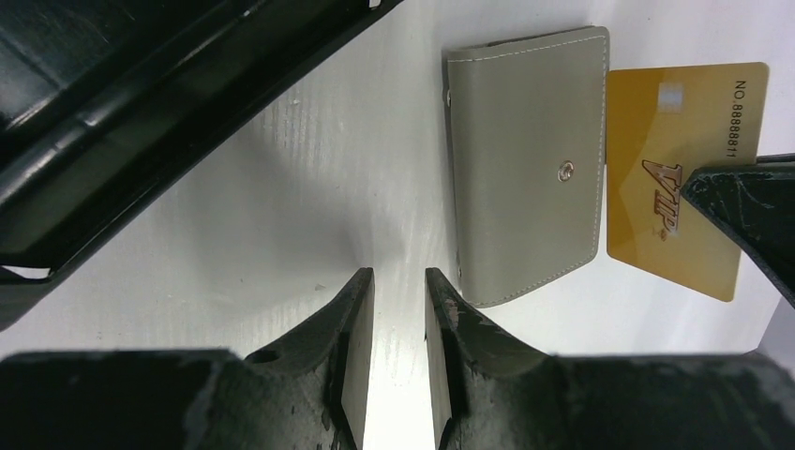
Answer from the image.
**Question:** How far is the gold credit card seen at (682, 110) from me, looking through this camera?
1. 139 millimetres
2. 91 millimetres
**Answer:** 1. 139 millimetres

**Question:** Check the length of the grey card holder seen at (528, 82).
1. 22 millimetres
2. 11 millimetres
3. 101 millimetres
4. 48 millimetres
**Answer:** 3. 101 millimetres

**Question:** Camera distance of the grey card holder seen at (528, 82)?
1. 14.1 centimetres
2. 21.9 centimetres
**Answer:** 1. 14.1 centimetres

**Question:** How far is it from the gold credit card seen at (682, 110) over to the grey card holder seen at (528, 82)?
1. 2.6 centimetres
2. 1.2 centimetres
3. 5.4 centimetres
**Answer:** 3. 5.4 centimetres

